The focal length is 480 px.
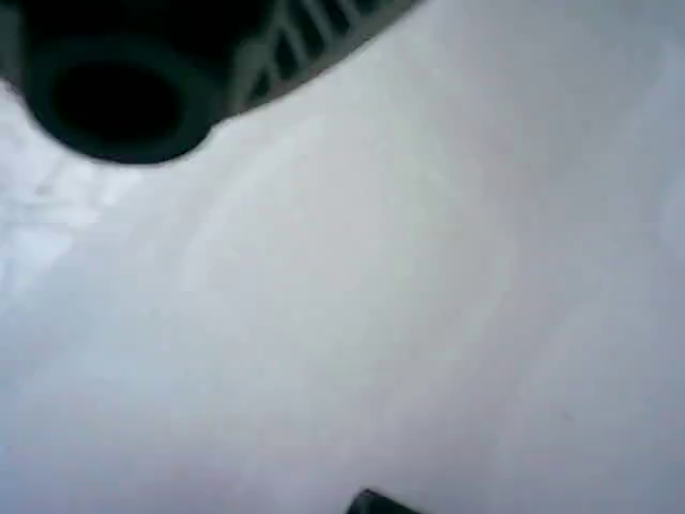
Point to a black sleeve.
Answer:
(112, 102)

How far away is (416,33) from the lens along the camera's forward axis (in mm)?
188

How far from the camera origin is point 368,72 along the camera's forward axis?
194 millimetres

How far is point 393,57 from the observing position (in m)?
0.192
